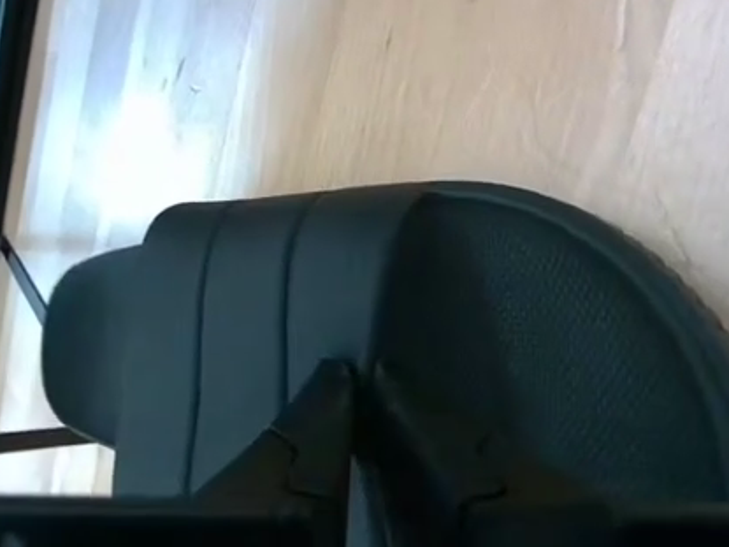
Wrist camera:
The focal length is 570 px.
Estimate how far from the lens the spot at (417,241) is.

Estimated at 0.106m.

Estimate how far from the lens the spot at (280,428) is.

Estimated at 0.074m.

Estimate how far from the lens the spot at (492,148) is.

Estimated at 0.143m.

Estimate how far from the lens the spot at (603,250) is.

Estimated at 0.102m.

Estimate how far from the lens the spot at (433,97) is.

Estimated at 0.154m.

